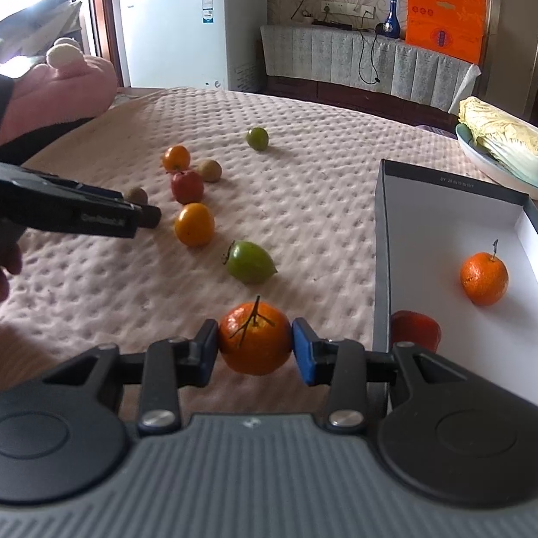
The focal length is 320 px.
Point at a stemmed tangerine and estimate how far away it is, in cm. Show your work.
Position in the image: (255, 343)
Edge pixels: (221, 356), (289, 322)
Size in the image = √((289 - 221)² + (356 - 322)²) = 76 px
Actual size ≈ 3.2 cm
Distance = focal length × actual size / size in the image = 320 × 3.2 / 76 = 13.5 cm
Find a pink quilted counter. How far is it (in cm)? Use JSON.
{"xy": [313, 189], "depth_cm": 31.0}
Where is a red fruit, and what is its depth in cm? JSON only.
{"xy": [416, 327], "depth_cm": 15.3}
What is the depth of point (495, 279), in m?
0.175
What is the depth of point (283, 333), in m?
0.130
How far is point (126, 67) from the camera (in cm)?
194.9
